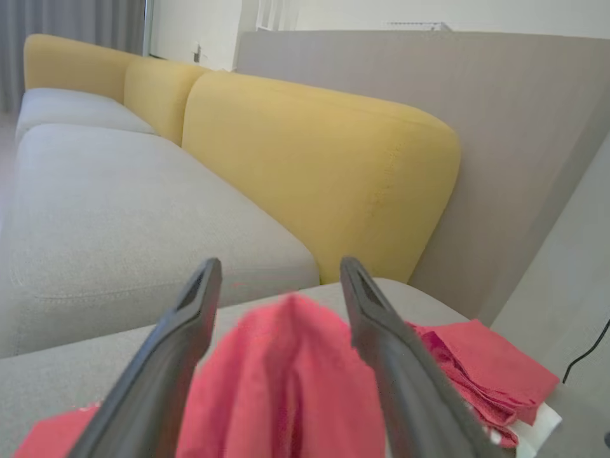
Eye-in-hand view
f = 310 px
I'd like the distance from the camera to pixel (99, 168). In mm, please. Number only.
727
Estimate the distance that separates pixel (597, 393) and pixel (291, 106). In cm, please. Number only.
111.1
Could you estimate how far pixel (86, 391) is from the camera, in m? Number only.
0.230
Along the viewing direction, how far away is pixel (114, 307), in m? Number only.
0.403
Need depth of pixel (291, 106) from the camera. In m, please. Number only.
0.845
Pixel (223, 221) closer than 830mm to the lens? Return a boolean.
true
